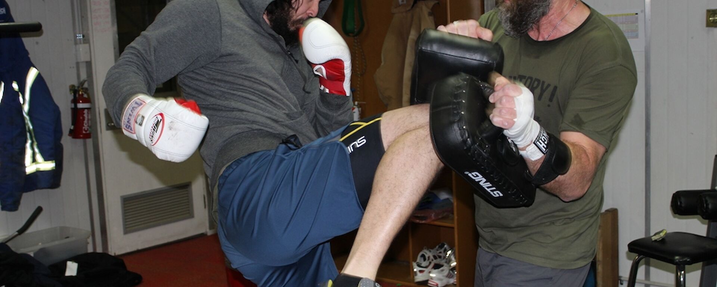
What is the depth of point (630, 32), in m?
3.44
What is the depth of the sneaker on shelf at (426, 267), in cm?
406.2
